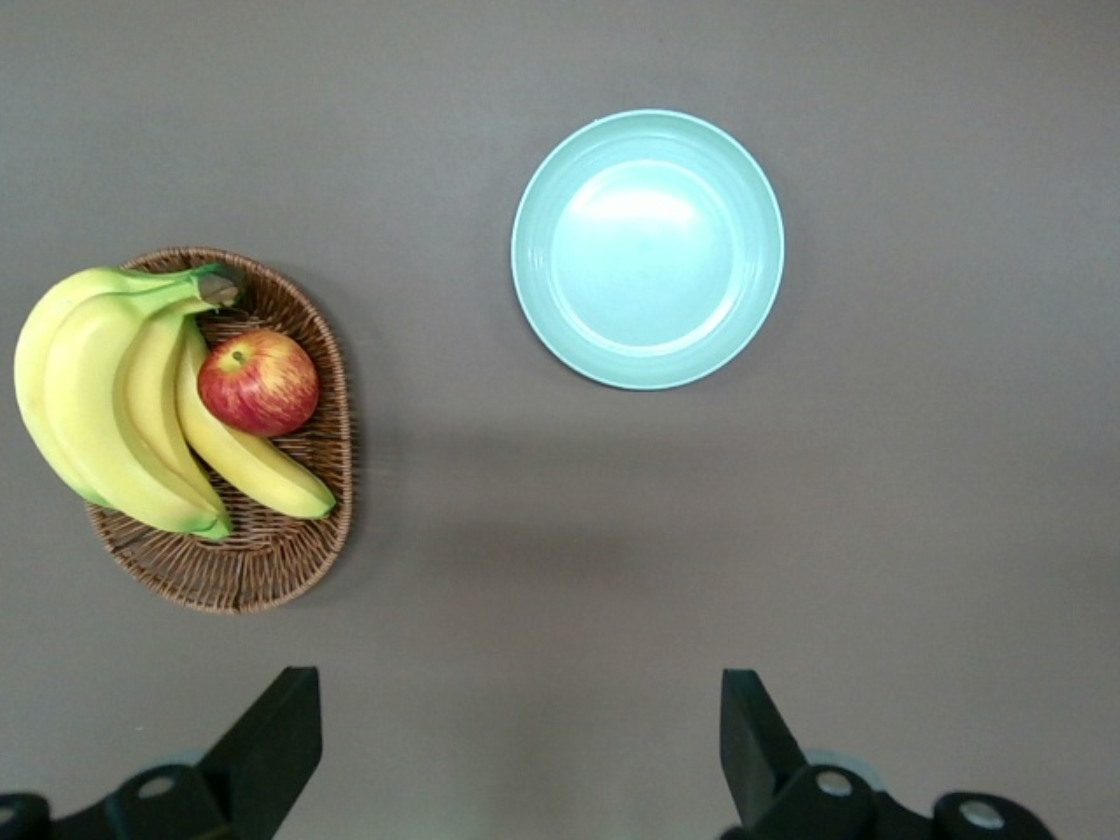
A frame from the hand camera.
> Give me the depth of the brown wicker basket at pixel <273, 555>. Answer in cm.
54
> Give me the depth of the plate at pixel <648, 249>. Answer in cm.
51
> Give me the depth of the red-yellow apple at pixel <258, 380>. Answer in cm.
46
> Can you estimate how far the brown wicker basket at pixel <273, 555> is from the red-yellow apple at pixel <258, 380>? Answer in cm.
16
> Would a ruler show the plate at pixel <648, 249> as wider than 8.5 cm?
Yes.
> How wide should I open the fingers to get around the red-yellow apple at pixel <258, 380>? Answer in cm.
8
